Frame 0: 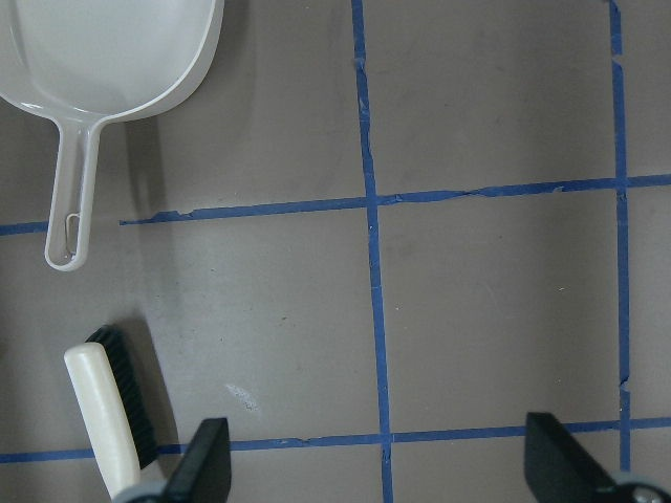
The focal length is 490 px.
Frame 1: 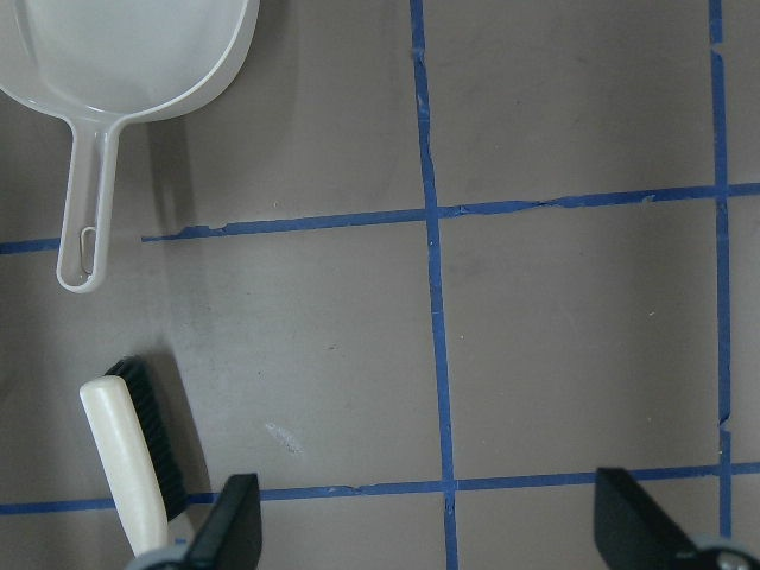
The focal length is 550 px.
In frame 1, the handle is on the left.
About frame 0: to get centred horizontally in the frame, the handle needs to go right.
